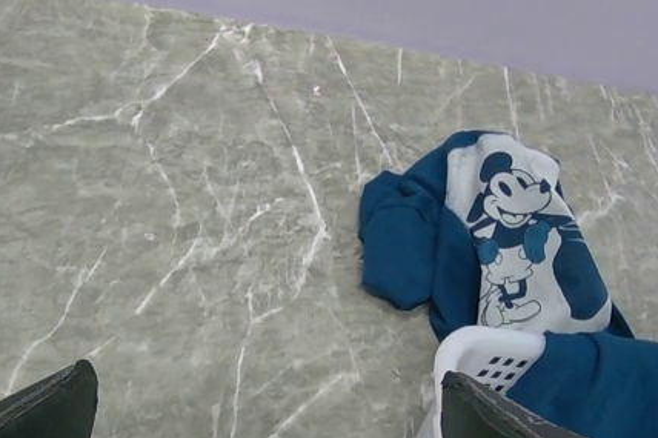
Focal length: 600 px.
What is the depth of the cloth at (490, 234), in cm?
45.7
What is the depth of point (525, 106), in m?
0.708
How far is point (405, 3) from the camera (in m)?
0.641
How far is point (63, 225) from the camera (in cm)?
43.4
